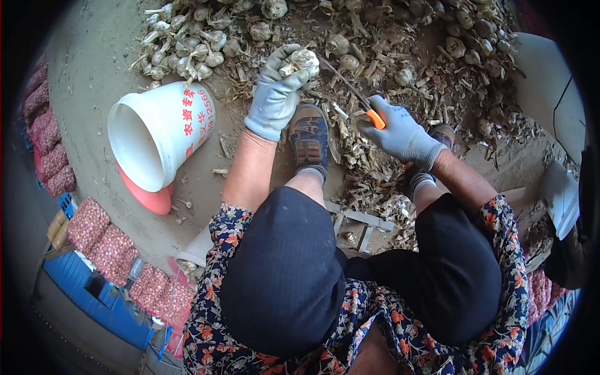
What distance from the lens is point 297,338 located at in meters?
0.128

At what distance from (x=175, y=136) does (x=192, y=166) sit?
32.0cm

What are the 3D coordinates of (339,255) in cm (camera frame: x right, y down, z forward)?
(8.8, 13.9, 41.4)

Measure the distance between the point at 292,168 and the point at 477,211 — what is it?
0.462 metres

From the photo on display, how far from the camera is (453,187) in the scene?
0.214 meters

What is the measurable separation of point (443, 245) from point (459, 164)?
0.388ft

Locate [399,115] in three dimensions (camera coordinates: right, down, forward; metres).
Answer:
(0.142, -0.112, 0.235)

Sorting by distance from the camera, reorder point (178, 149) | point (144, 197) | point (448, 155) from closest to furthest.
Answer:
point (448, 155), point (178, 149), point (144, 197)

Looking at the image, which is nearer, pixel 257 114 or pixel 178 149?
pixel 257 114

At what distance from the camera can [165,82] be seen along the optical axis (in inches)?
16.51

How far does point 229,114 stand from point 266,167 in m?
0.276

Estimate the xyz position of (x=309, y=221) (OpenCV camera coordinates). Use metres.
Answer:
(0.010, 0.032, 0.219)

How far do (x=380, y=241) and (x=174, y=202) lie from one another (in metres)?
0.940

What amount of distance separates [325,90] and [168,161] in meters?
0.376

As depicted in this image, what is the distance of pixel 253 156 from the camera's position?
0.289m

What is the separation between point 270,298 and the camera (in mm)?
139

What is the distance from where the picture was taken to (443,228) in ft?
0.683

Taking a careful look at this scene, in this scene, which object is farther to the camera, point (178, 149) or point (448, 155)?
point (178, 149)

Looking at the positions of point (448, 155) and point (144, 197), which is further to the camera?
point (144, 197)

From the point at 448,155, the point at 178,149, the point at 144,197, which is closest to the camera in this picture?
the point at 448,155

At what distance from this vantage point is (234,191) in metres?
0.296

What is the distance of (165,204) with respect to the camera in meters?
0.615

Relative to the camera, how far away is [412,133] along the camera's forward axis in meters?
0.228
